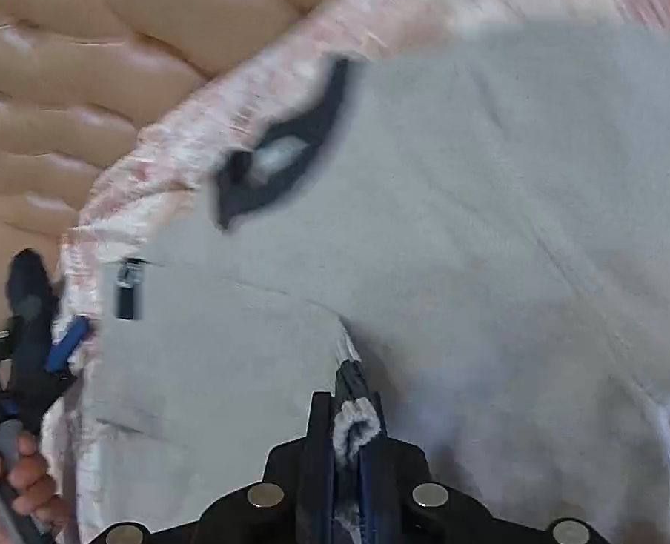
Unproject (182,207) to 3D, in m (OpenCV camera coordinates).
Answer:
(-0.111, -0.047, 0.316)

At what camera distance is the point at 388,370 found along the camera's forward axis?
0.140 meters

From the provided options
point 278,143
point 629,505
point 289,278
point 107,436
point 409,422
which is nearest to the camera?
point 629,505

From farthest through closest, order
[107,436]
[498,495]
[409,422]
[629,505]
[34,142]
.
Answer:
[34,142], [107,436], [409,422], [498,495], [629,505]

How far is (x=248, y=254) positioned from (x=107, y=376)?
185 millimetres

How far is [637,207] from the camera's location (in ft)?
0.321

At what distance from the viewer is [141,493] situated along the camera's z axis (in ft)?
0.796

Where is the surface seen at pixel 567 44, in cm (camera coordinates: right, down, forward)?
(7.8, -7.7, 12.5)

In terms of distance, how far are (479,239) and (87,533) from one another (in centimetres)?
36.9

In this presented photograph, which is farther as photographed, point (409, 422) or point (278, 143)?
point (278, 143)

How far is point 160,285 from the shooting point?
0.934ft

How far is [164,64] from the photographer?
43.6cm

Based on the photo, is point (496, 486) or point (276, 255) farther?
point (276, 255)

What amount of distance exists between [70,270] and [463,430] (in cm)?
53.8

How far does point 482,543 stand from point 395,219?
0.114m

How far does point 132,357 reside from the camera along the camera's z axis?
0.951 ft

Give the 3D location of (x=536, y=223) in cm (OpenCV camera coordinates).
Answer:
(5.6, -1.4, 11.8)

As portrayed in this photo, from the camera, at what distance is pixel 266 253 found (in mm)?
209

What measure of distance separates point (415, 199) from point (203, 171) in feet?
0.752

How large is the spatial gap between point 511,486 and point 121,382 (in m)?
0.280

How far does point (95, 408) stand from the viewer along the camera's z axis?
1.044 ft

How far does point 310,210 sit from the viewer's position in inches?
7.66

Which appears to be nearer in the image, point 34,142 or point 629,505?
point 629,505
